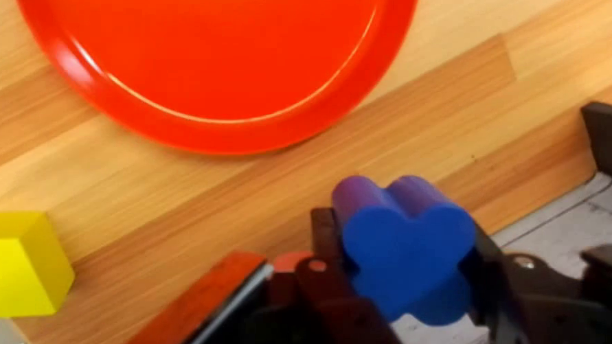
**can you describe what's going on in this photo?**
a dark gripper is reaching over a light wooden surface with a colored block between its jaws. there's a round plate at the top and a yellow block over on the left. part of a grayish-white planked surface shows at the lower right.

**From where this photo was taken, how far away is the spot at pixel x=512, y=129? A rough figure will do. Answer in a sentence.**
It's about 29 cm away.

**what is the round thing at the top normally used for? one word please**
eating

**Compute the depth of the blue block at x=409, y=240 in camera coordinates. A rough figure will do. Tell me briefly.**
Roughly 14 cm from the viewpoint.

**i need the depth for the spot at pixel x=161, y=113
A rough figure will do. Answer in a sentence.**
That's 25 cm.

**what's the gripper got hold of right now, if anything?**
it's holding a blue block with rounded, lobed sides.

